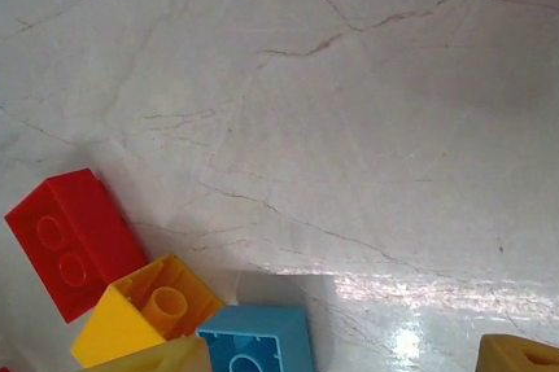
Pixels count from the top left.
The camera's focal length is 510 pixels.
For the yellow lego at <160, 303> to end up at the blue lego at <260, 346>, does it shift right or left? right
The red block at <75, 239> stays where it is. Does the yellow lego at <160, 303> need to be moved left or right to reach it? left
in the photo, does the yellow lego at <160, 303> have to go down or up to get to the red block at <75, 239>? up
Assuming the red block at <75, 239> stays put, should the blue lego at <260, 346> be carried down or up in the picture to reach it? up
